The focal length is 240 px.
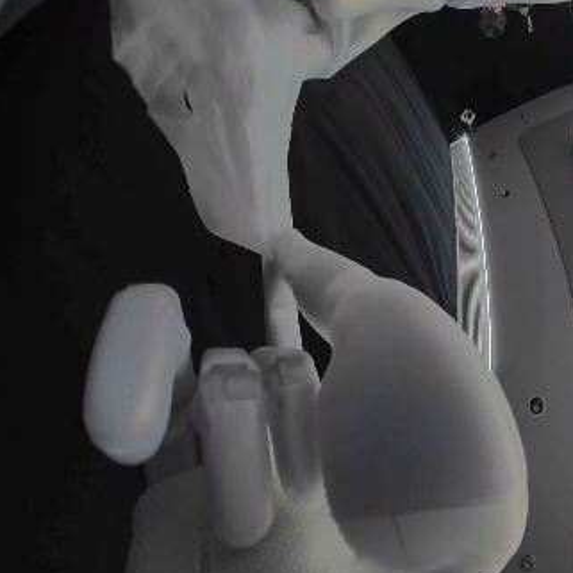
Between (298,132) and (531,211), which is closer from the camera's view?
(298,132)

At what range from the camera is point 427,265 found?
1158mm

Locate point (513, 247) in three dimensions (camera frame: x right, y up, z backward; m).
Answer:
(1.498, 0.274, -1.137)

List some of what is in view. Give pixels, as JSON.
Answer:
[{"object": "mask", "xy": [202, 68]}]

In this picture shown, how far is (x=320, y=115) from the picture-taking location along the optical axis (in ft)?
2.66

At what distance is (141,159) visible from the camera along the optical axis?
17.71 inches

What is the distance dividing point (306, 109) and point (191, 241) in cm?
56.5

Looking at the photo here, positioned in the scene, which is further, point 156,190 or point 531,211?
point 531,211

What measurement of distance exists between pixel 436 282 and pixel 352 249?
75.6 cm

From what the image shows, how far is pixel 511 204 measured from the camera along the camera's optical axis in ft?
4.10

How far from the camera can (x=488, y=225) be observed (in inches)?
54.62

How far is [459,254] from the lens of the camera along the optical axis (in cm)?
152.3

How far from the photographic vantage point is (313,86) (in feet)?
2.68

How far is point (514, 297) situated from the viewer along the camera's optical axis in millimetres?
1020

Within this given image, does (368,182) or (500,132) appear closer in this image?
(368,182)

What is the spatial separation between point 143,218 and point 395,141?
1.27 metres

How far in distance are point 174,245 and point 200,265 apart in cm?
6.5

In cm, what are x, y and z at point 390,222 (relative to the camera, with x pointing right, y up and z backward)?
(44.4, 23.5, -97.1)
